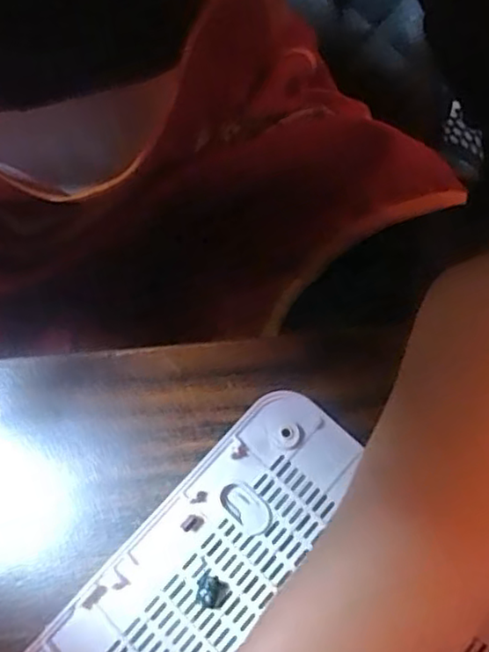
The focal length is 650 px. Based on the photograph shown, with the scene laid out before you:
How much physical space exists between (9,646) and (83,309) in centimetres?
24.0

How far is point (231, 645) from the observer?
0.20 m

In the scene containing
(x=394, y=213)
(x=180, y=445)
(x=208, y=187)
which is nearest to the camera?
(x=180, y=445)

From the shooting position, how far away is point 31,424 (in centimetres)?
22.5

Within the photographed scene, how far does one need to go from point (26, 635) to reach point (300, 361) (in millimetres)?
119

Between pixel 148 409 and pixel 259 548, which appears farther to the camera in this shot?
pixel 148 409

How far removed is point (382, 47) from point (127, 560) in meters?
0.50

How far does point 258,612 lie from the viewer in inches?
7.78

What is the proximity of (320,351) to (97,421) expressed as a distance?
80mm

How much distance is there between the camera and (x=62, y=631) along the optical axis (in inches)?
7.75

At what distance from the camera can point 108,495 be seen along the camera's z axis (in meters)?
0.22

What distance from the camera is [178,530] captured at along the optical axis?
0.674ft

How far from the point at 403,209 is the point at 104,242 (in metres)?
0.19

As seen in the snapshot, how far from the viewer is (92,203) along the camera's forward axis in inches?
16.01

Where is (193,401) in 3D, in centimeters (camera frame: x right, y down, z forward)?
(-1.8, 2.6, 22.6)

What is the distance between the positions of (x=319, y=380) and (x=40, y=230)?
255 mm

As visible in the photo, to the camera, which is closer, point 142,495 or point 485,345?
point 485,345

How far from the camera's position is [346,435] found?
213mm

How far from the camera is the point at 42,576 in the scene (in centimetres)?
20.9

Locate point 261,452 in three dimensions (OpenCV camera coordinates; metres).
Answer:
(0.006, 0.041, 0.214)

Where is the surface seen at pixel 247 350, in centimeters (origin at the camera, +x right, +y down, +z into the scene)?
(0.1, 0.8, 22.9)

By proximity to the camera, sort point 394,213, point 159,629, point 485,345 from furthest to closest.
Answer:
1. point 394,213
2. point 159,629
3. point 485,345

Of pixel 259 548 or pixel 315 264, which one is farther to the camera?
pixel 315 264
